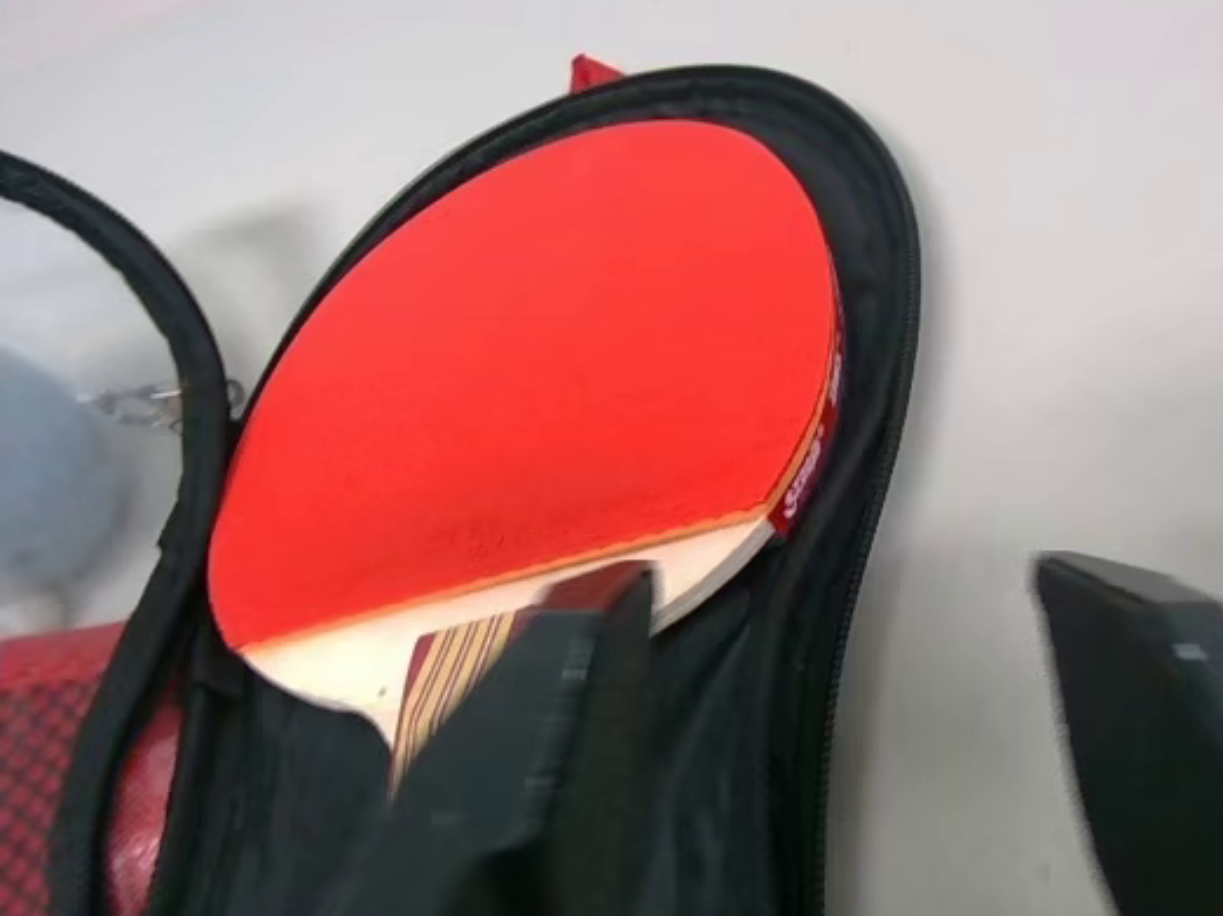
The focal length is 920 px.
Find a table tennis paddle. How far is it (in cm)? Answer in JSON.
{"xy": [575, 373], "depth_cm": 18.4}
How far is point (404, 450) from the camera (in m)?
0.191
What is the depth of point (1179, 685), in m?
0.075
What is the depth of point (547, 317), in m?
0.197
